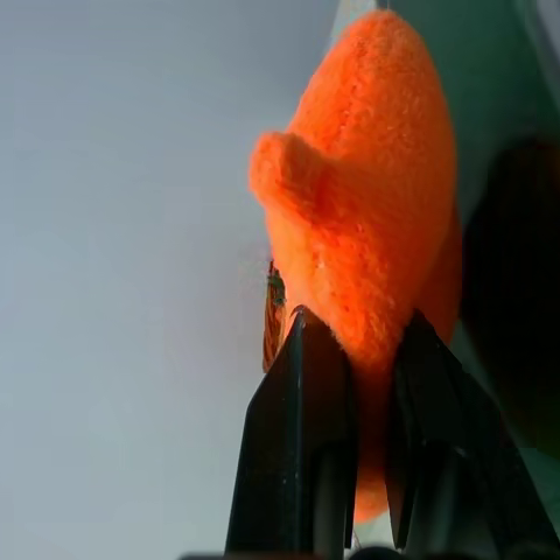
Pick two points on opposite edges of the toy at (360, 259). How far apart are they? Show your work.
Real span ≈ 10.0 cm
Endpoints: (341, 38), (383, 510)
Span in the image = √((383 − 341)² + (510 − 38)²) = 474 px
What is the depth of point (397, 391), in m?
0.067
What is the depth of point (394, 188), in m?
0.078
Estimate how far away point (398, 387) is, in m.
0.067
